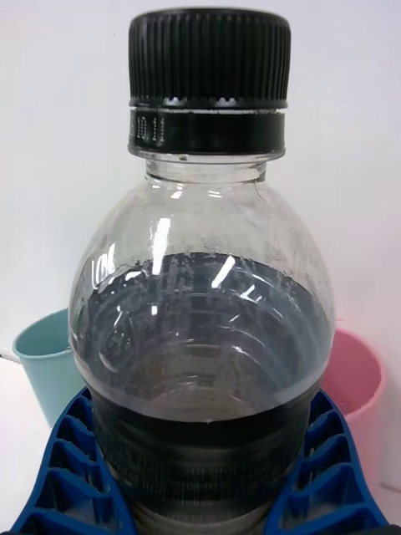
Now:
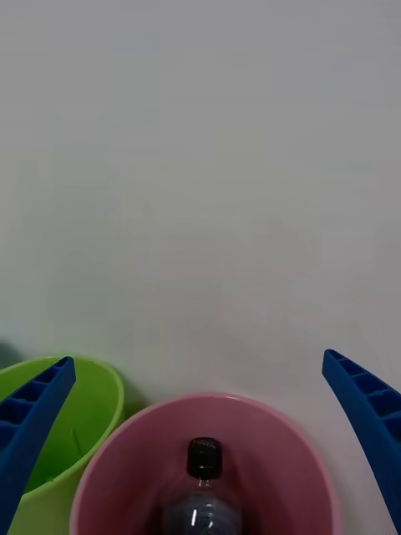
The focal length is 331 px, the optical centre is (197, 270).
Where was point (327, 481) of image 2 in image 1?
[378, 362]
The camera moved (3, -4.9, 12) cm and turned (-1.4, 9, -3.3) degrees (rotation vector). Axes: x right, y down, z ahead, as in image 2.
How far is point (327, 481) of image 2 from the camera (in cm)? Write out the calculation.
Match in image 1: (378, 362)
Lens distortion: too large to triangulate
Depth by eye ~ 20.6 cm
